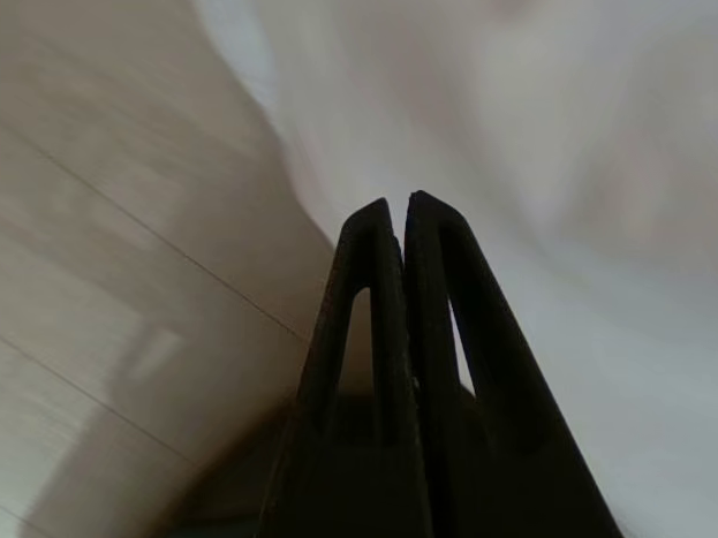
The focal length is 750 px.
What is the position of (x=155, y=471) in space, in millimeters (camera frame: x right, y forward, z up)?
(-228, 839, -227)

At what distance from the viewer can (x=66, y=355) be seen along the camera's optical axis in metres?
0.775

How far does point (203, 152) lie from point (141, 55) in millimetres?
96

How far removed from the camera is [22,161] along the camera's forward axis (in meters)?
0.684

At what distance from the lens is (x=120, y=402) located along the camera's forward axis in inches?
31.49

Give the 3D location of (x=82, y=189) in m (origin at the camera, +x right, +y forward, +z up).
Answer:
(-0.259, 0.697, 0.075)

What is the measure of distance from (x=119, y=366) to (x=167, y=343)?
62mm

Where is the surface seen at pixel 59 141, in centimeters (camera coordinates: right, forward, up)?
(-27.0, 66.9, 11.6)

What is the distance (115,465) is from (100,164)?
0.355 metres

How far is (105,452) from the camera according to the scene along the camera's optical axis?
0.828 m

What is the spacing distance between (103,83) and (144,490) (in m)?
0.464

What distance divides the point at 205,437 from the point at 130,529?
0.166m

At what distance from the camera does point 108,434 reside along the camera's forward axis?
2.684 feet

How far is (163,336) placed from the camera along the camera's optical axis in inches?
30.04

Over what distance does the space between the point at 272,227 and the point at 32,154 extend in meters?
0.231

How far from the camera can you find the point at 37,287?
29.14 inches

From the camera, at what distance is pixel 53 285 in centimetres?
73.8

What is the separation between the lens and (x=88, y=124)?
2.146ft
